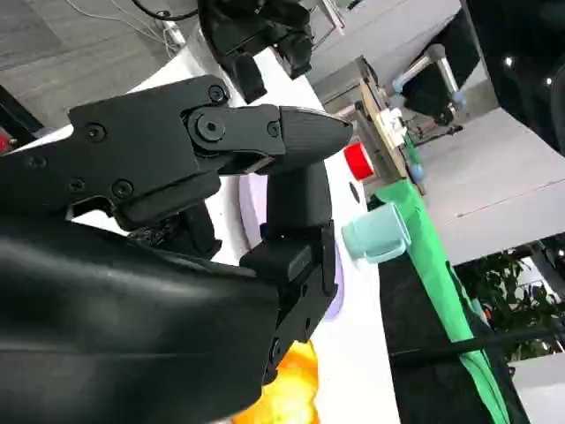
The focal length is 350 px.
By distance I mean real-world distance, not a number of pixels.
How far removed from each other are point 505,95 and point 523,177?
951 mm

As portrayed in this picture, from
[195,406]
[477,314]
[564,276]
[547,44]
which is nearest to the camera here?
[195,406]

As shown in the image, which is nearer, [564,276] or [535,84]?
[535,84]

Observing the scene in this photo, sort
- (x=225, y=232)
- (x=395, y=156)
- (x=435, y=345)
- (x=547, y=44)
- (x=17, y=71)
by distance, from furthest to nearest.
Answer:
(x=547, y=44) > (x=395, y=156) > (x=17, y=71) > (x=435, y=345) > (x=225, y=232)

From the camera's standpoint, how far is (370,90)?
203.5 cm

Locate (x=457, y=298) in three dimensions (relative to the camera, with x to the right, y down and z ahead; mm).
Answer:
(471, 224, 926)

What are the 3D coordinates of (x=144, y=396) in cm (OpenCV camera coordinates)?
(-2.3, 3.0, 5.7)

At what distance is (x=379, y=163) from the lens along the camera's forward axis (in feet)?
6.802

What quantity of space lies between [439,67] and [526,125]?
115.6 centimetres

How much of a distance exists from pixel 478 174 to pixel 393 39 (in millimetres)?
1253

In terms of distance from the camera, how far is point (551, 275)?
3.852 meters

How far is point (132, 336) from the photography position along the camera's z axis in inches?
2.17

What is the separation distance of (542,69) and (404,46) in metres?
1.100

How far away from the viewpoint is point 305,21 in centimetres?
27.2

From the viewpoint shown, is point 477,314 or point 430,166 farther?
point 430,166

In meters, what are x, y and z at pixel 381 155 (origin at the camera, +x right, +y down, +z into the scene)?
(0.585, -0.356, 2.041)

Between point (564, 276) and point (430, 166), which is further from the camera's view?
point (564, 276)

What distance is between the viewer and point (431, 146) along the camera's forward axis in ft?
10.191

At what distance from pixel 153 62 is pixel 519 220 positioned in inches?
95.26

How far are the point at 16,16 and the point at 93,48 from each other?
246 mm

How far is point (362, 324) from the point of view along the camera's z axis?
50.4 cm

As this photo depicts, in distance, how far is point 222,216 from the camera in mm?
293

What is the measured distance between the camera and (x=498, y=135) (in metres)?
2.797
